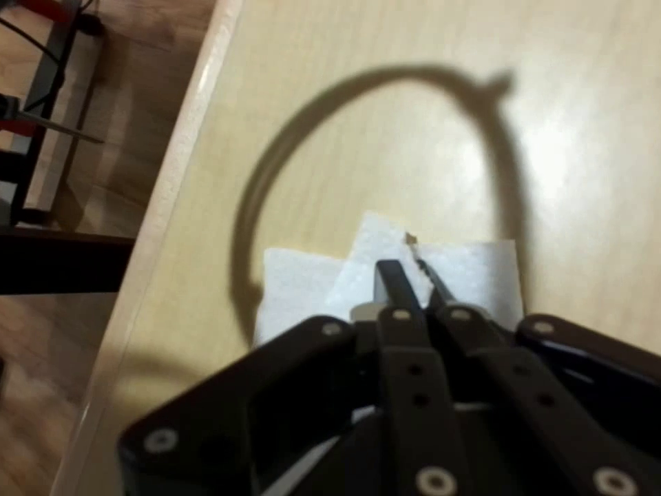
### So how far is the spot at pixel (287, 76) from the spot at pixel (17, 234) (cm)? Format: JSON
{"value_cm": 56.6}

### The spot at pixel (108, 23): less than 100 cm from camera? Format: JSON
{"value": false}

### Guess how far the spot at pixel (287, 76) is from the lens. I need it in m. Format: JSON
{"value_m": 0.213}

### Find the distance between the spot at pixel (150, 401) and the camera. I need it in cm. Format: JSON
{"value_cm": 23.4}

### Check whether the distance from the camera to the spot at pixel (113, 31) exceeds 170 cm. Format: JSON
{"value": false}

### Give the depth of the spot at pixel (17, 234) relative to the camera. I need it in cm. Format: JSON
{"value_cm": 63.0}

